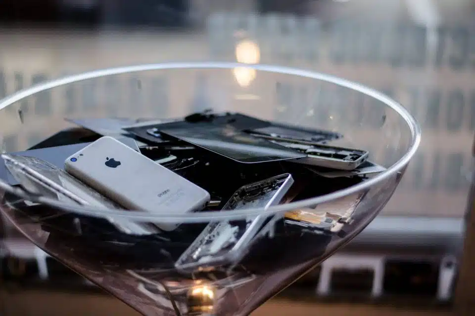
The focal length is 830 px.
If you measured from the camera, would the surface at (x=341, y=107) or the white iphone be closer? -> the white iphone
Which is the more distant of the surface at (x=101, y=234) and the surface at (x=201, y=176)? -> the surface at (x=201, y=176)
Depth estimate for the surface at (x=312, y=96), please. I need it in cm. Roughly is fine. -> around 90 cm
